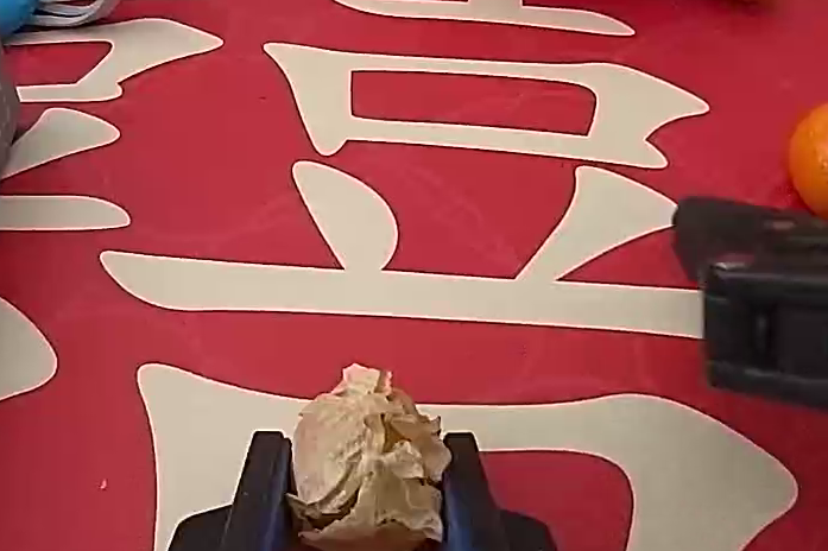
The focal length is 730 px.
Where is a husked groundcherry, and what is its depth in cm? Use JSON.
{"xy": [367, 477], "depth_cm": 10.2}
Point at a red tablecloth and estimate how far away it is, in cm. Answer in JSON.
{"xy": [493, 202], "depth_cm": 17.0}
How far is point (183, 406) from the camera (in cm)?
13.6
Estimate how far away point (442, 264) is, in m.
0.159
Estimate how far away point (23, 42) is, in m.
0.217
